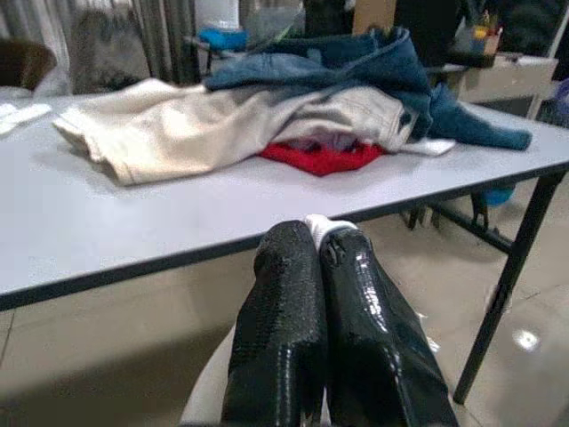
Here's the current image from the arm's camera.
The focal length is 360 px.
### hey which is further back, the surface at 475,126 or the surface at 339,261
surface at 475,126

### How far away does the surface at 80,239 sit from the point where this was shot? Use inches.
12.9

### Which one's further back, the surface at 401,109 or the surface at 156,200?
surface at 401,109

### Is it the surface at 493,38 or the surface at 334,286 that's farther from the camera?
surface at 493,38

